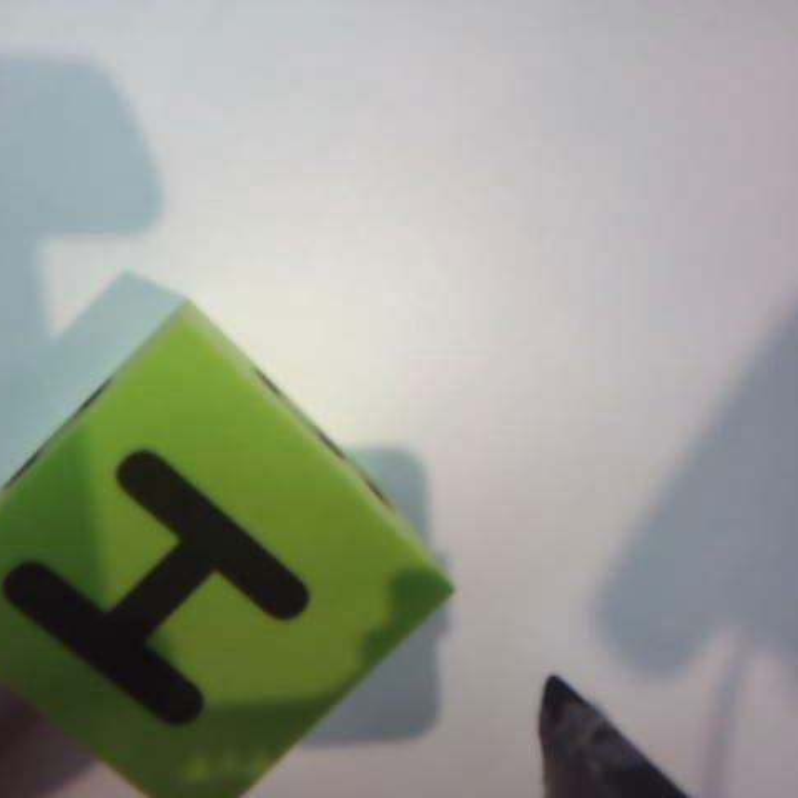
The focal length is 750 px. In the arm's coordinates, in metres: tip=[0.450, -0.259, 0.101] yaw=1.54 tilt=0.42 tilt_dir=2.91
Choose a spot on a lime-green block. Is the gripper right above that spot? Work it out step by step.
Lime-green block: pixel (188, 574)
Spot straight below the gripper: (216, 681)
Error right in the picture: about -0.004 m
Error up in the picture: about 0.015 m
Picture right, in the arm's axes = (cos(yaw), sin(yaw)) = (cos(1.54), sin(1.54)) = (0.031, 1.000)
Picture up, in the arm's axes = (-sin(yaw), cos(yaw)) = (-1.000, 0.031)
Move = error right * picture right + error up * picture up = -0.004 * (0.031, 1.000) + 0.015 * (-1.000, 0.031) = (-0.015, -0.004) m
New position = tip + move = (0.450, -0.259) + (-0.015, -0.004) = (0.435, -0.263) m
Length of the move = sqrt((-0.015)^2 + (-0.004)^2) = 0.016 m
Lined up (within 0.02 m)? 0.016 < 0.02, so yes
